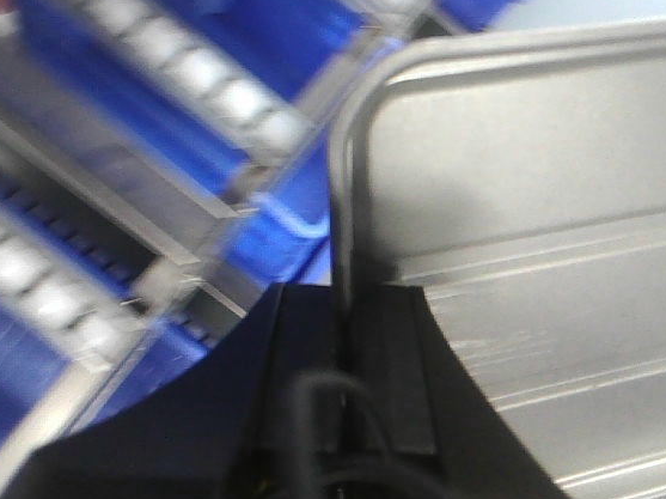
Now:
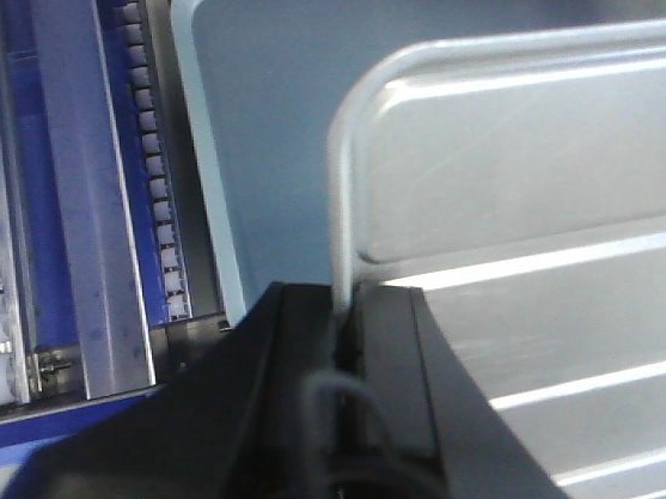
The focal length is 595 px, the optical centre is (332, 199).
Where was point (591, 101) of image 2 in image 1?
[595, 98]
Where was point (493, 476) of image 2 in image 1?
on the gripper
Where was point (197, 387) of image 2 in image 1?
on the gripper
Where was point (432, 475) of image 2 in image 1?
on the gripper
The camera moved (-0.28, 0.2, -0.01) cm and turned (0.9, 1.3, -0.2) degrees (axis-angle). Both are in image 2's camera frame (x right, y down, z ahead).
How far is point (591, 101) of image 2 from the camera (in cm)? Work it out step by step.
Match in image 1: (595, 98)
Lens distortion: small
Corrected for the turn = (595, 98) rotated by (-0.9, -1.3, 0.2) degrees = (579, 109)
Disparity in x = 579 - 591 = -12 px
Pixels from centre = 579 - 332 = 247 px
Depth = (focal length * move right - pixels from centre * move ahead) / disparity = (595 * (-0.28) - 247 * (-0.01)) / (-12) = (-166.6 - (-2.47)) / (-12) = -164.13 / (-12) = 13.7 cm
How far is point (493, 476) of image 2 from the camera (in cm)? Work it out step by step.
Match in image 1: it moves with the camera, so can't triangulate
Depth by eye: about 6.4 cm
